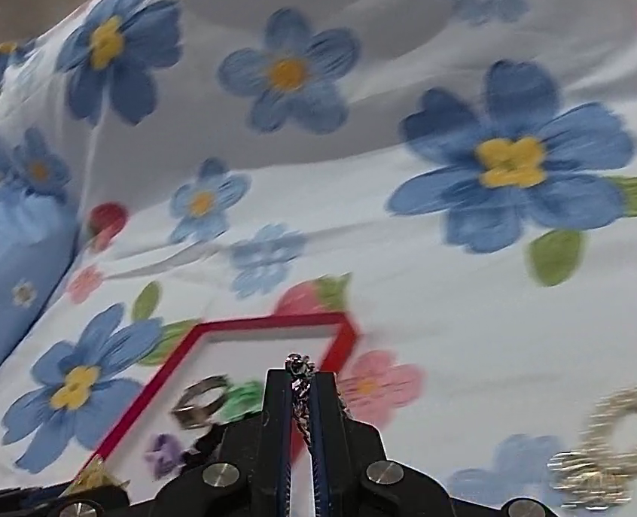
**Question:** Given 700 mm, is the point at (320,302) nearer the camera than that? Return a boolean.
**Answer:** true

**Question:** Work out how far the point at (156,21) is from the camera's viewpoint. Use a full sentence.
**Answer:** The camera is separated from the point at (156,21) by 56.1 cm.

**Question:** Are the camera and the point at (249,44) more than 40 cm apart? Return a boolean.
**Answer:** true

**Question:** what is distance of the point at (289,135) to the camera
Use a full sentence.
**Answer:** Along the camera's viewing axis, the point at (289,135) is 59.8 cm out.

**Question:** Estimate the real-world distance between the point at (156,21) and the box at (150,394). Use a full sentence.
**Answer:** The segment joining the point at (156,21) and the box at (150,394) has a length of 49.3 cm.

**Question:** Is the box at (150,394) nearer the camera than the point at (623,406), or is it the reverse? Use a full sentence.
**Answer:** Of the two, the box at (150,394) and the point at (623,406), the one nearest the camera is the point at (623,406).

